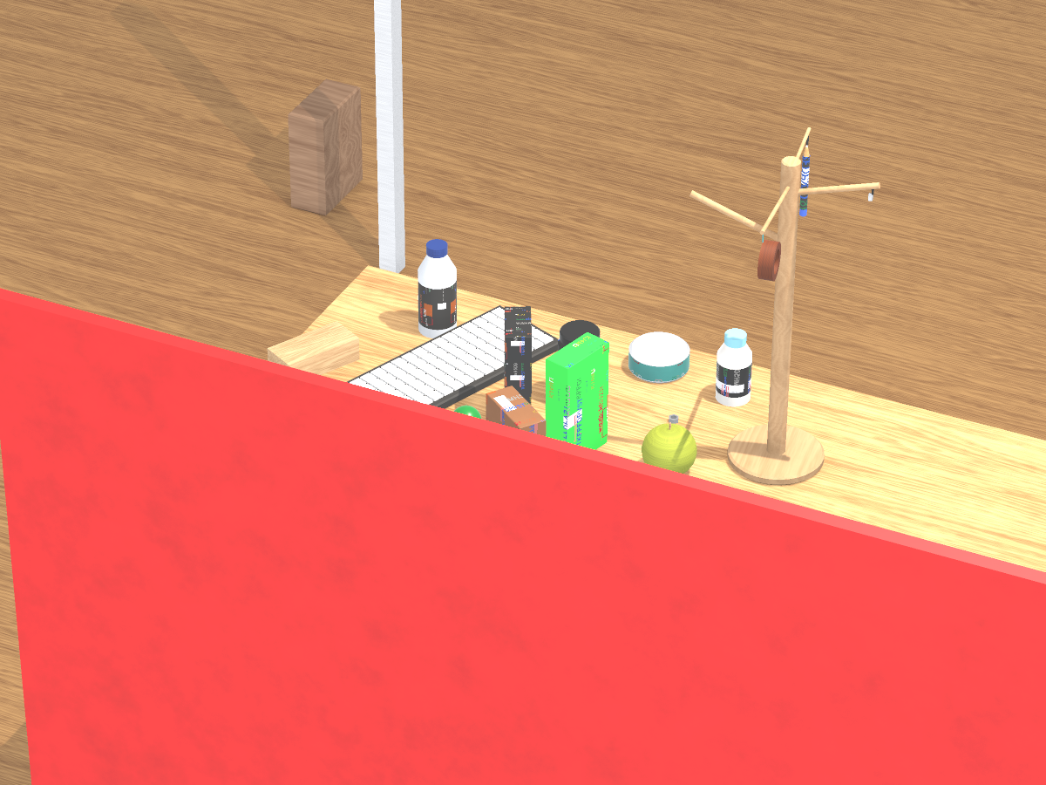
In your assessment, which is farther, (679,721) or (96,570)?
(96,570)

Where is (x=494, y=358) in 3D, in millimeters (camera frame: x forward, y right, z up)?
(5111, -39, 48)

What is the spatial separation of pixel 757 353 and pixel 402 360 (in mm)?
1619

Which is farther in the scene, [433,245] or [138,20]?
[138,20]

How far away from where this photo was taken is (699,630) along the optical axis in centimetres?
414.6

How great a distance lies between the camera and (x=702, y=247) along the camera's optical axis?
6.911m

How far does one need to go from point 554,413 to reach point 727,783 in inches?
30.90

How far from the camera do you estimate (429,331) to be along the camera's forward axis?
517.4 centimetres

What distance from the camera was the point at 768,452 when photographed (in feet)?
16.152

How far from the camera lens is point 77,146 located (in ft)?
23.673

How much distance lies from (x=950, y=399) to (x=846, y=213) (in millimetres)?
649

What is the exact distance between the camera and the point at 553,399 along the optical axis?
4.868 meters

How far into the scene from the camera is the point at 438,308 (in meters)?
5.150

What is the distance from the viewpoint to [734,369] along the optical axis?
16.421 ft

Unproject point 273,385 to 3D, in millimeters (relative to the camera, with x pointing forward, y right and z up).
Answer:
(4239, -289, 8)

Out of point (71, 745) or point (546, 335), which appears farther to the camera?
point (546, 335)

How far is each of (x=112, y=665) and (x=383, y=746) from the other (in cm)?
38.1

